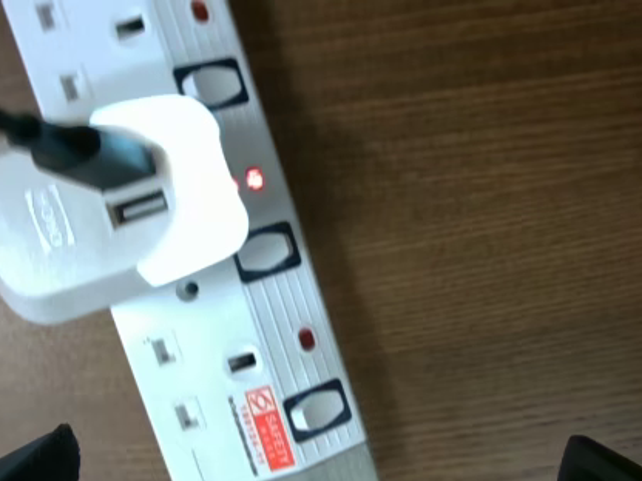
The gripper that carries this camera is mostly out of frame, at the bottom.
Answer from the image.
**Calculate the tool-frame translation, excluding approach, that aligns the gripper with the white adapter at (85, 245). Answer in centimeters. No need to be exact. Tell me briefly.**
Move 6 cm left and 3 cm up.

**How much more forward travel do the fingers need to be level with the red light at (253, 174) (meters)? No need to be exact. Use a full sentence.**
Counting only the direction the gripper points, the red light at (253, 174) is ahead of the jaw tips by 0.09 m.

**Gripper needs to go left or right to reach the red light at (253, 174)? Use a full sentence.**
From the hand's current position, the red light at (253, 174) is to the left.

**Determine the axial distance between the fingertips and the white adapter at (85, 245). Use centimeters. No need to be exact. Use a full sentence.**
The along-axis distance from the fingertips to the white adapter at (85, 245) works out to 4 cm.

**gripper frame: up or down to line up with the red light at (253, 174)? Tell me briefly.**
Move the gripper up.

